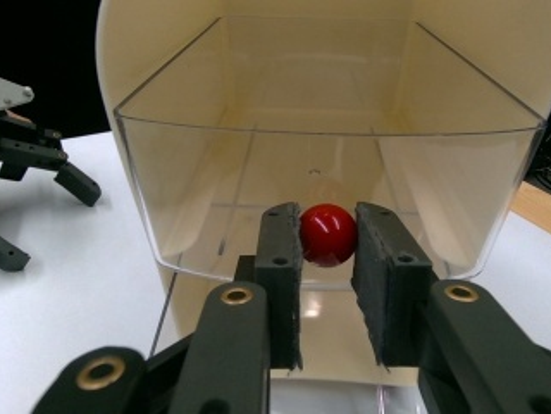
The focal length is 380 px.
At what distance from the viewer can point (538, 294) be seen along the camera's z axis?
10.29 inches

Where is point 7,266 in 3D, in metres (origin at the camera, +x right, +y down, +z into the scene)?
(-0.192, 0.043, 0.277)

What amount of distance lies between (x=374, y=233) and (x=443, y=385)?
0.03 metres

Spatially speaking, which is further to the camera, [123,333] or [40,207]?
[40,207]

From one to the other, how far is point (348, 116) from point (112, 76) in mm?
184

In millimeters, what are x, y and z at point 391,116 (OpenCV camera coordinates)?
(82, -64, 260)

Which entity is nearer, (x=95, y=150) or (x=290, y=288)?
(x=290, y=288)

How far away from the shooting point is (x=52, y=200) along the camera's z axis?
0.36 meters

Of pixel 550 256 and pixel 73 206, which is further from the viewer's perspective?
pixel 73 206

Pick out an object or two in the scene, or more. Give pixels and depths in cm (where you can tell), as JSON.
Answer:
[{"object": "small red ball", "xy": [326, 233], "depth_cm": 9.2}, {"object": "clear wall", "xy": [448, 192]}]

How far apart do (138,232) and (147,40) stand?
0.22 meters

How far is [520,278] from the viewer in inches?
10.78

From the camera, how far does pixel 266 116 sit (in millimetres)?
264

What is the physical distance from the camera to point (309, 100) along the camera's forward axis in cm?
26.4

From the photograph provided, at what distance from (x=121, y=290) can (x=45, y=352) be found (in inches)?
2.23

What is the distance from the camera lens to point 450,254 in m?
0.13

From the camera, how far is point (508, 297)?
0.853 feet

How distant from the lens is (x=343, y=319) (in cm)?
23.2
